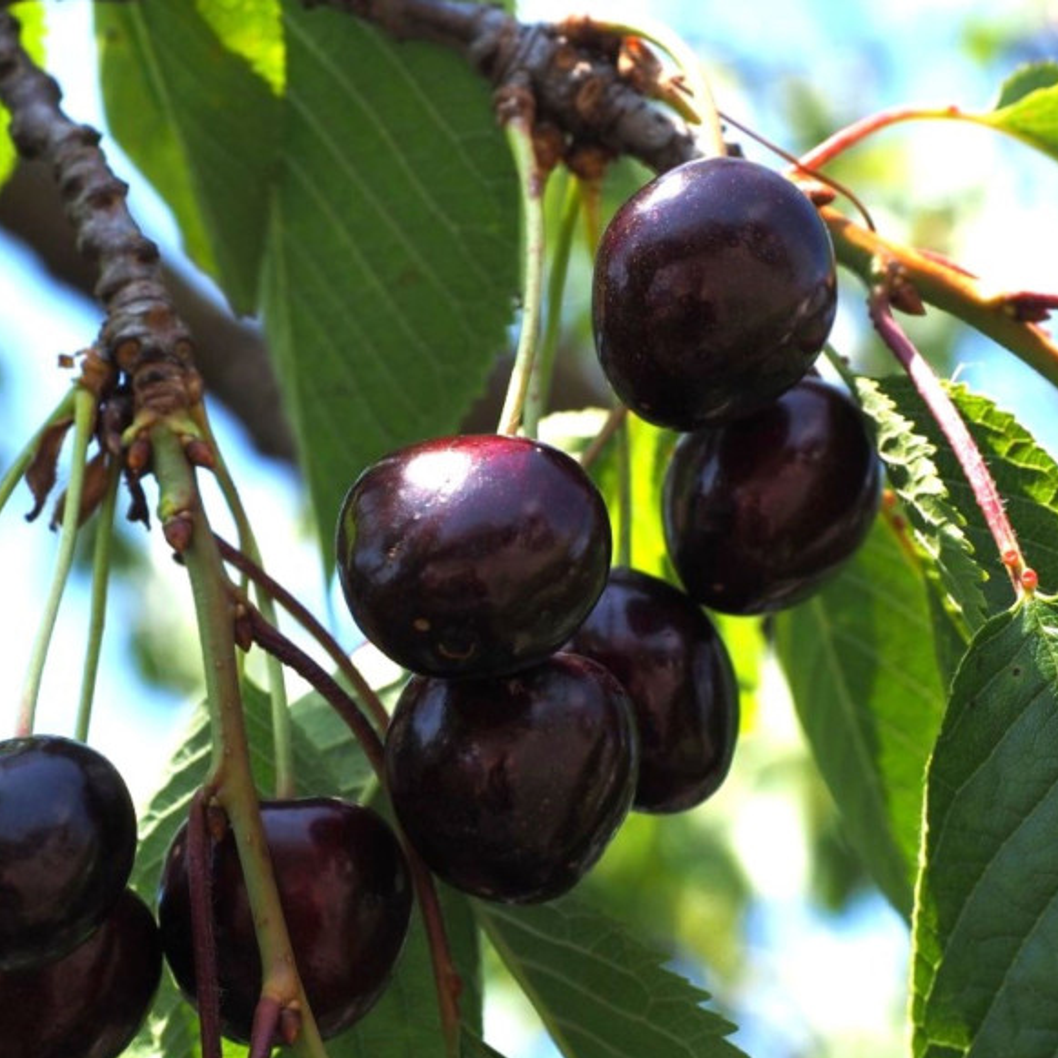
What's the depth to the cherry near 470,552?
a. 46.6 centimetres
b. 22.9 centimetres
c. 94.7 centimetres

b

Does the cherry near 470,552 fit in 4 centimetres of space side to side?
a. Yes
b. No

a

